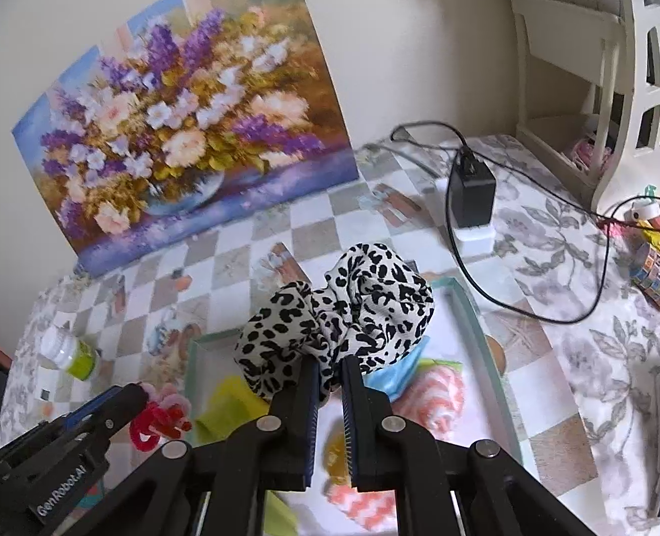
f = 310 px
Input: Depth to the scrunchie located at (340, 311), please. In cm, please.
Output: The camera sees the scrunchie located at (340, 311) at a depth of 13.2 cm.
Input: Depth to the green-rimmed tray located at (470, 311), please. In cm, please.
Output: The camera sees the green-rimmed tray located at (470, 311) at a depth of 26.3 cm.
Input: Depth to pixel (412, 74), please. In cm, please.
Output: The camera sees pixel (412, 74) at a depth of 43.9 cm.
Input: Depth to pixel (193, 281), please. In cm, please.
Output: The camera sees pixel (193, 281) at a depth of 42.4 cm.
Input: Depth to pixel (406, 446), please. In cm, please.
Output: The camera sees pixel (406, 446) at a depth of 6.6 cm.
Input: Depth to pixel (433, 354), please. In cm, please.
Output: The camera sees pixel (433, 354) at a depth of 27.0 cm.
